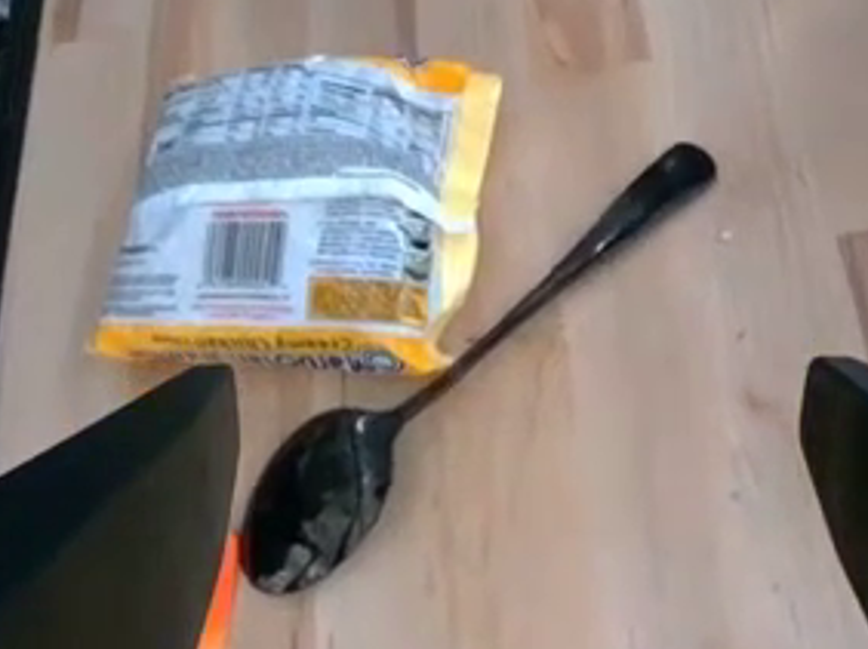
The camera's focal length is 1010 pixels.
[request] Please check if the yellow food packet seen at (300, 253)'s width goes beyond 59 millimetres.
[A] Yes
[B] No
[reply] [A]
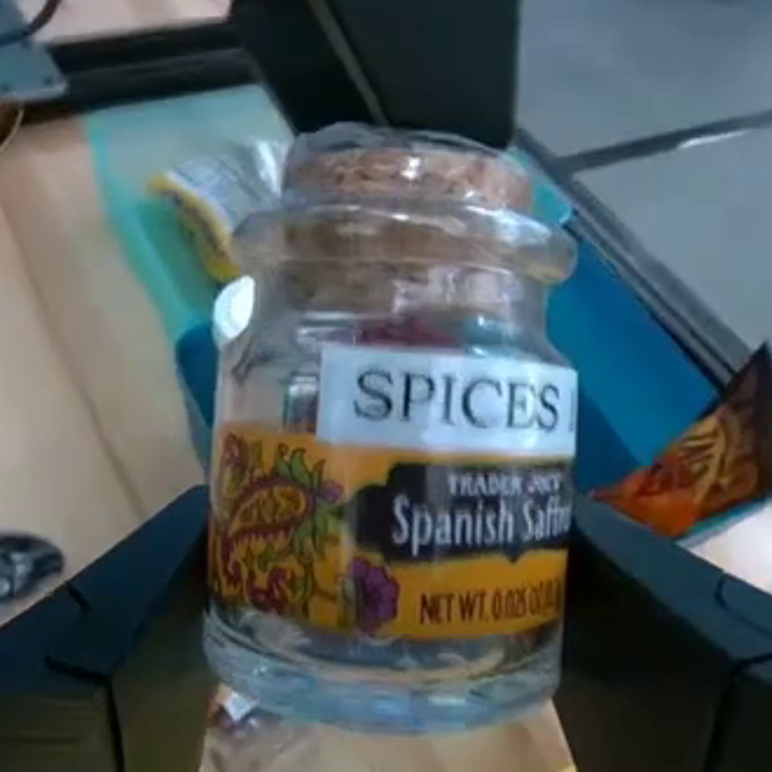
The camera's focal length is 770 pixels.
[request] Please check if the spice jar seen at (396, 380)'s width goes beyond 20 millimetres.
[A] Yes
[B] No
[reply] [A]
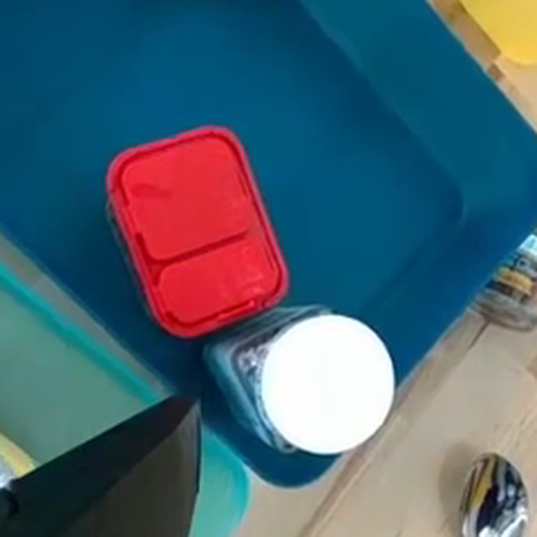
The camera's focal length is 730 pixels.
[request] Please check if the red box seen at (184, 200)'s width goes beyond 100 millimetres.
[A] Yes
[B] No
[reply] [B]
